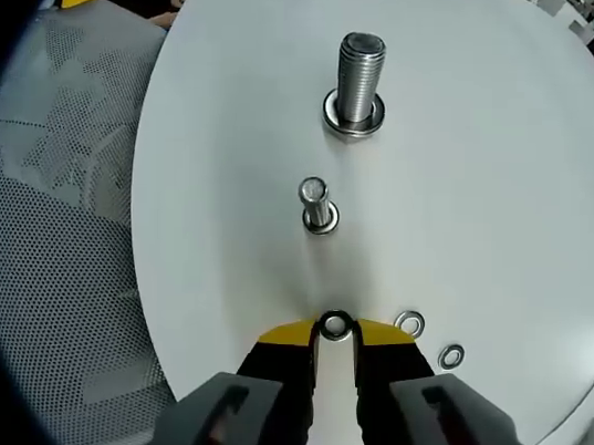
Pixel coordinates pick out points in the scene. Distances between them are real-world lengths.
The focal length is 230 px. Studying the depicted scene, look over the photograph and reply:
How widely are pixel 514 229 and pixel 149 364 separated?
31.5 centimetres

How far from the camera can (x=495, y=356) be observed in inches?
4.02

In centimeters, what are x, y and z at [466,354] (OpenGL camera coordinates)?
(11.0, -9.1, -10.7)

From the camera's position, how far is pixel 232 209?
142 millimetres

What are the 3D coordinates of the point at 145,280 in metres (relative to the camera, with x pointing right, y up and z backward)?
(-0.115, -0.043, -0.146)

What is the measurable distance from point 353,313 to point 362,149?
0.098 metres

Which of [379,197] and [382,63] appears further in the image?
[379,197]

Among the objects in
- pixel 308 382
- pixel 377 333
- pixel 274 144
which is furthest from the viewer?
pixel 274 144

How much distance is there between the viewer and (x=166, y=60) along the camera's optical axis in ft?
0.599

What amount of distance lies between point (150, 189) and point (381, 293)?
17.7 centimetres

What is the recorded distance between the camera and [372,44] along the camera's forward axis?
7.2 cm

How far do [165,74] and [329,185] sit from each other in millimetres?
208

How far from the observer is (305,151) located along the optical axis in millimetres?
141

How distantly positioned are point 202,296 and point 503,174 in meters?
0.228

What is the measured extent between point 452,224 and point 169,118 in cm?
22.7

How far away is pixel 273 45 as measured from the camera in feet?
0.526

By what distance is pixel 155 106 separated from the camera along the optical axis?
0.170 m

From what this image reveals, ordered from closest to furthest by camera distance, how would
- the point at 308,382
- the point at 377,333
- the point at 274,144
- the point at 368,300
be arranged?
the point at 308,382
the point at 377,333
the point at 368,300
the point at 274,144

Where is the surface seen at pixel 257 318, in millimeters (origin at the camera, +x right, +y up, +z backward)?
(-25, -57, -131)

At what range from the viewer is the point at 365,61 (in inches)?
2.99

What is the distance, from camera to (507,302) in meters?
0.107

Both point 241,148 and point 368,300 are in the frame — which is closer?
point 368,300

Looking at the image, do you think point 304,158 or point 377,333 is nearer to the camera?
point 377,333
